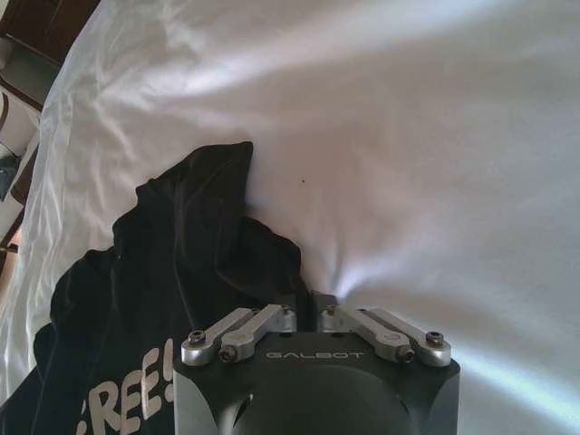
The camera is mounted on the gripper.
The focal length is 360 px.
[request] The spot at pixel <174, 159> nearer to the lens than the spot at pixel <383, 14>?
A: No B: Yes
[reply] A
[request] For this image, determine the depth of the spot at pixel <385, 86>.
A: 93 mm B: 238 mm C: 381 mm D: 148 mm
[reply] B
[request] What's the distance between the spot at pixel <385, 86> and the spot at pixel <174, 159>?
A: 179 mm B: 274 mm C: 117 mm D: 76 mm
[reply] B
[request] Is the spot at pixel <294, 195> more than 400 mm from where the picture was taken?
A: Yes B: No
[reply] B
[request] What's the distance to the spot at pixel <44, 72> from the camera position?
A: 1302 mm B: 2632 mm C: 5319 mm
[reply] B
[request] In terms of distance from the camera, does the spot at pixel <78, 252> exceed the spot at pixel <548, 137>?
A: Yes B: No
[reply] A
